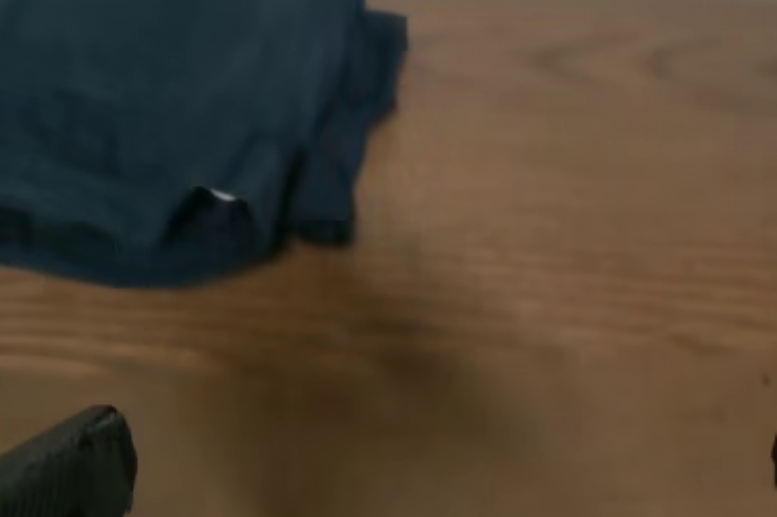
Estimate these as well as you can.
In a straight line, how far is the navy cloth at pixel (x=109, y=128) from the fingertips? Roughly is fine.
372 mm

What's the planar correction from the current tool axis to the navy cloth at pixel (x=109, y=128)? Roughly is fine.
left by 203 mm, down by 68 mm

